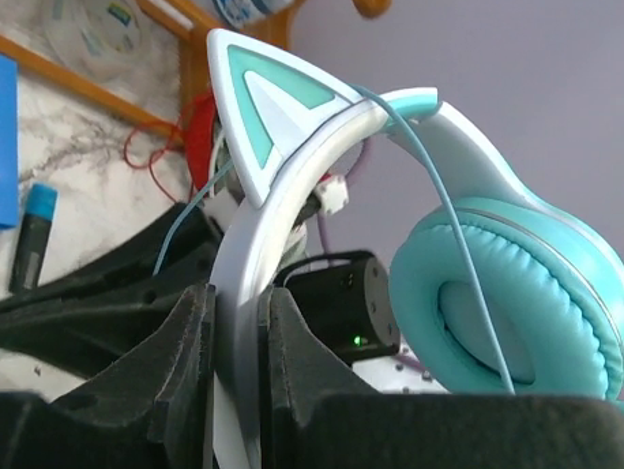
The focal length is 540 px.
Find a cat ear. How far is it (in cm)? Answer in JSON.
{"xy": [275, 98], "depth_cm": 15.6}
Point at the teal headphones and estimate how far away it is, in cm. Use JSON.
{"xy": [514, 296], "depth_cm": 17.2}
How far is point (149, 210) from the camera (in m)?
0.641
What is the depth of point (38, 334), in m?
0.267
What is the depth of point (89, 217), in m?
0.560
